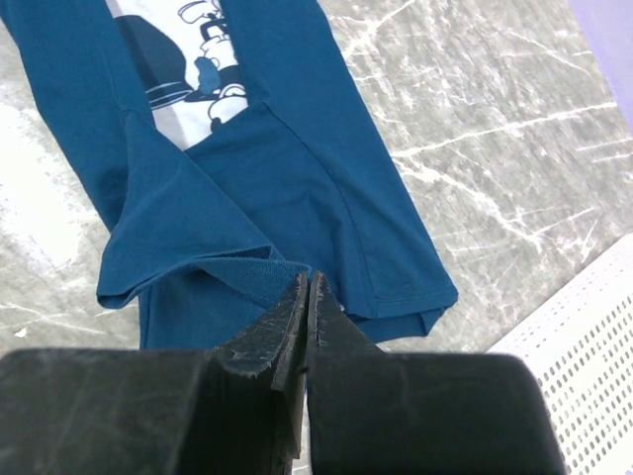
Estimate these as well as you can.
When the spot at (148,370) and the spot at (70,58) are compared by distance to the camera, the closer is the spot at (148,370).
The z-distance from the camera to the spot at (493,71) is 41 cm.
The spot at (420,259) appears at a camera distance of 35 cm.
